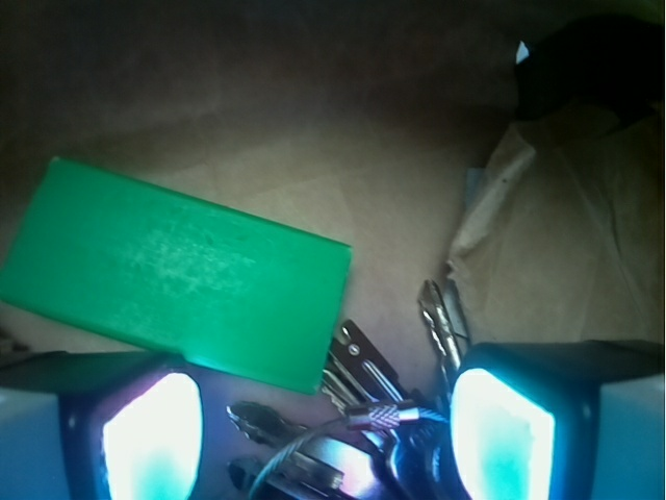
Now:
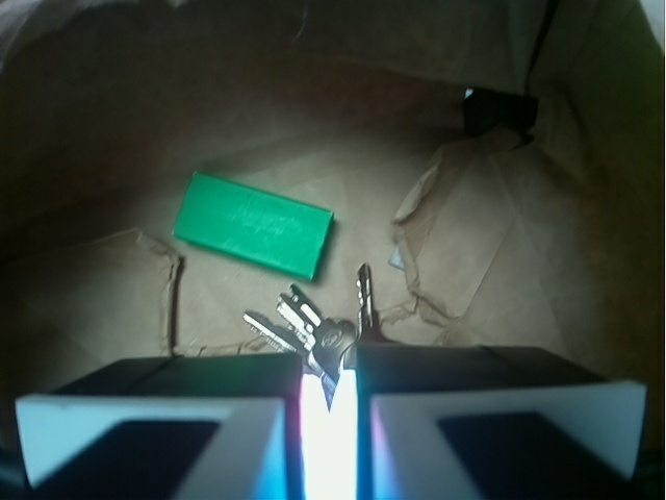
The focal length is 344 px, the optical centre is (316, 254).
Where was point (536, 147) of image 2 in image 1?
[641, 130]
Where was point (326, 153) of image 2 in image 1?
[309, 139]
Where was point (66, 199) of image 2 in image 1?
out of view
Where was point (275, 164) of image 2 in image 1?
[217, 155]
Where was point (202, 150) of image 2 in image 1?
[68, 125]
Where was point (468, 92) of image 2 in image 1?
[522, 53]
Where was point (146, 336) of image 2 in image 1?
out of view
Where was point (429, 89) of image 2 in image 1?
[468, 43]
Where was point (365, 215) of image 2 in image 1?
[386, 244]
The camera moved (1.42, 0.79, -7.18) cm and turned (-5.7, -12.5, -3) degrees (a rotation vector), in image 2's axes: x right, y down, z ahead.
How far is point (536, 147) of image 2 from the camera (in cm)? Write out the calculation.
In image 1: (641, 130)
Lens distortion: too large to triangulate
Depth ≈ 12.7 cm
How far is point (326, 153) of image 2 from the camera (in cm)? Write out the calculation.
In image 1: (309, 139)
Lens distortion: small
Without the rotation = (309, 139) rotated by (5.7, 12.5, 3) degrees = (394, 98)
Parallax in x = 394 - 326 = 68 px
Pixels from centre = 394 - 316 = 78 px
Depth = (focal length × move right - pixels from centre × move ahead) / parallax = (344 × 1.42 - 78 × (-7.18)) / 68 = (488.48 - (-560.04)) / 68 = 1048.52 / 68 = 15.4 cm
